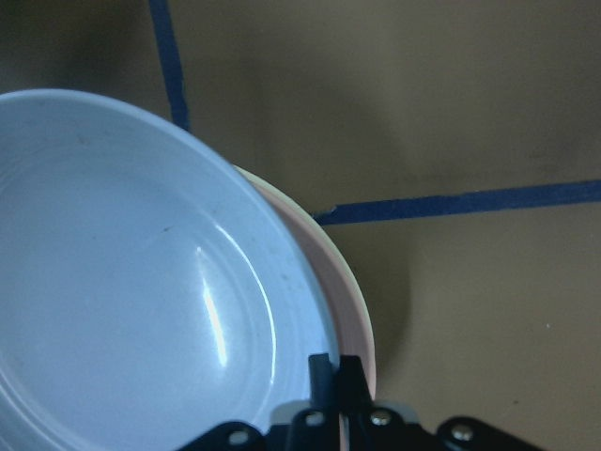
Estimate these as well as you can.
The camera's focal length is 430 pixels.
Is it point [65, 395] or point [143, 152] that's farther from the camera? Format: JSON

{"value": "point [65, 395]"}

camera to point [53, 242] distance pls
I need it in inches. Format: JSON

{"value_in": 7.8}

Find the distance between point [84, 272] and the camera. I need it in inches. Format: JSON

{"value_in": 7.8}

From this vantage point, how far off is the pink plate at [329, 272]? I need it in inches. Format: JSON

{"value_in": 7.9}

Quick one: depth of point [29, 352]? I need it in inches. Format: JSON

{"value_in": 8.3}

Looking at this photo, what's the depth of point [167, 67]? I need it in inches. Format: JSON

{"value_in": 8.3}

